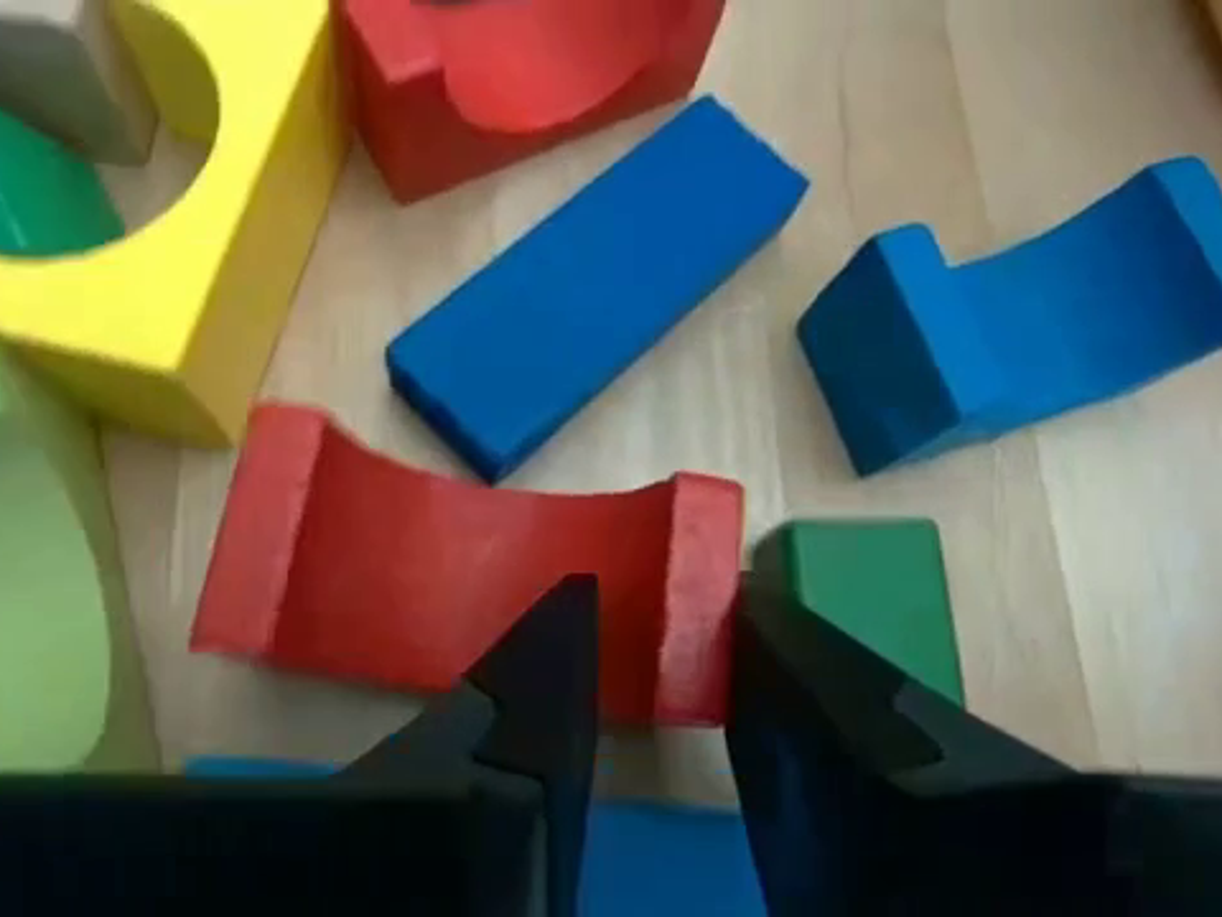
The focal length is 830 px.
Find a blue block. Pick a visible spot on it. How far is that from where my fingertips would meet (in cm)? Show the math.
Where the fingertips would meet: at (660, 599), depth ≈ 10.9 cm
Blue block: at (518, 347), depth ≈ 11.6 cm
Forward = object depth - fingertip depth = 11.6 - 10.9 = 0.7 cm
Right of the fingertips ≈ -1.9 cm
Down from the fingertips ≈ -3.4 cm
Distance = √(forward² + right² + down²) = √(0.7² + (-1.9)² + (-3.4)²) = 4.0 cm
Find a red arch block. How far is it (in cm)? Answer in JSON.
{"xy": [383, 561], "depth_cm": 11.0}
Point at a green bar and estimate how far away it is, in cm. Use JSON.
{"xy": [864, 569], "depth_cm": 11.3}
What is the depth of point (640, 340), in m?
0.120
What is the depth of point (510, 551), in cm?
11.3
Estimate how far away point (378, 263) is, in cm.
13.0
